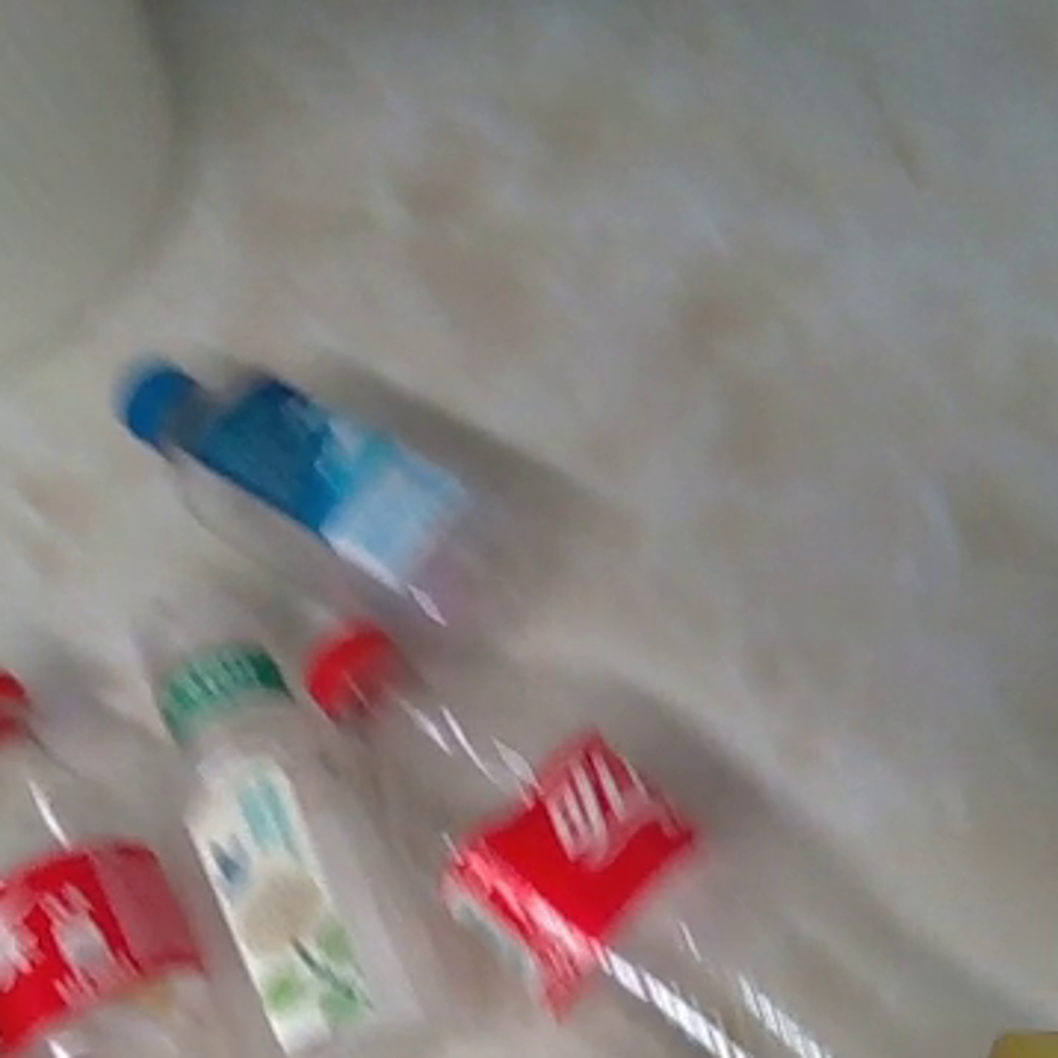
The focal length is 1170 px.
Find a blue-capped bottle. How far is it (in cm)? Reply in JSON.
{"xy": [373, 527], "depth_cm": 35.6}
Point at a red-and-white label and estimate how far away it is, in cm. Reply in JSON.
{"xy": [84, 926], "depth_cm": 31.7}
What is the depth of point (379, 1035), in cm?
29.6
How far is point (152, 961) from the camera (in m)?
0.318
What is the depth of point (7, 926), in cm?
31.8
